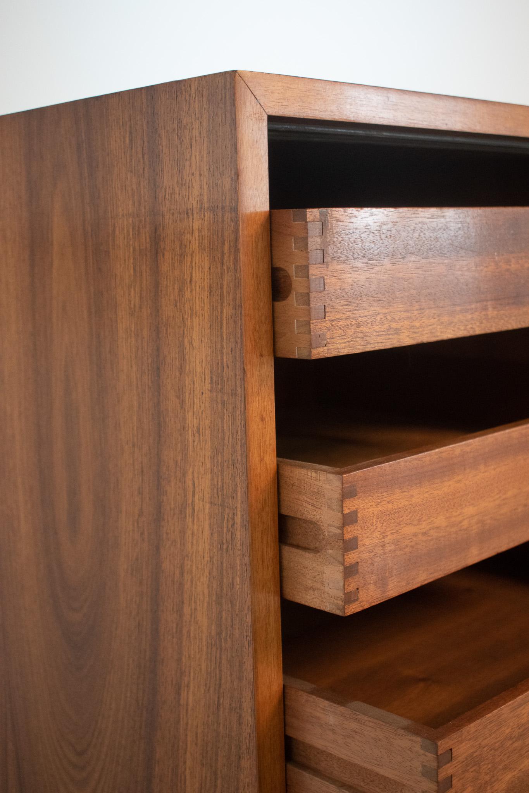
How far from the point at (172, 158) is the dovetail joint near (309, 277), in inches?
5.4 in
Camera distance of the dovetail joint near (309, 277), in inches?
36.1 in
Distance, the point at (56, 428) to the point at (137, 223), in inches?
7.7 in
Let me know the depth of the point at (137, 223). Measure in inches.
39.3 in
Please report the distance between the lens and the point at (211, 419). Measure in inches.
38.0 in
